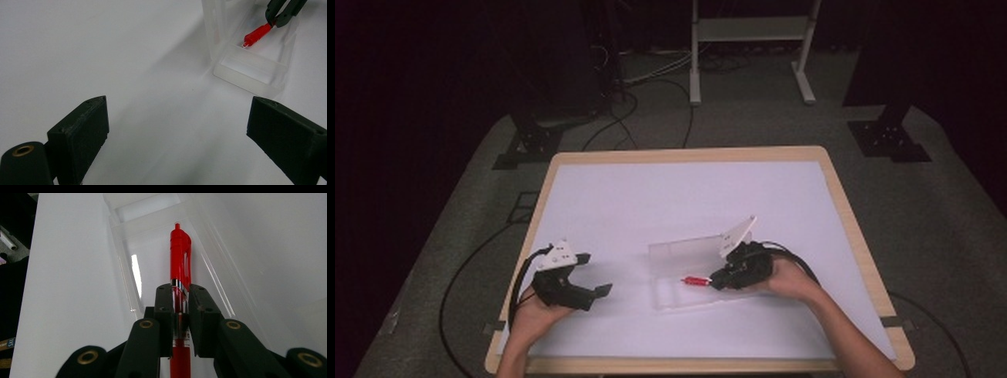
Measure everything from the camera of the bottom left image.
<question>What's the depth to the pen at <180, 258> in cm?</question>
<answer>10.1</answer>
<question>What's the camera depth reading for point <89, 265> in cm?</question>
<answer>15.4</answer>
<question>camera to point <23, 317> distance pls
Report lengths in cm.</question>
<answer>14.5</answer>
